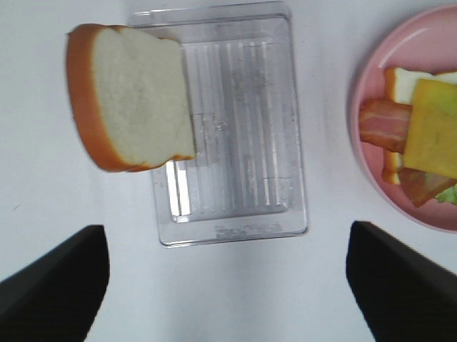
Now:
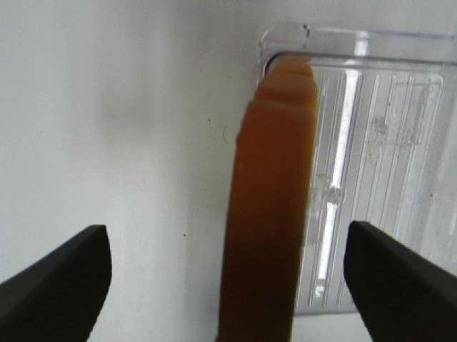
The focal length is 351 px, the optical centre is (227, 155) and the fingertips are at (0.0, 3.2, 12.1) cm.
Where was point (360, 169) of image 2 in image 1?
[234, 105]
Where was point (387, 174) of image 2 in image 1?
[254, 106]
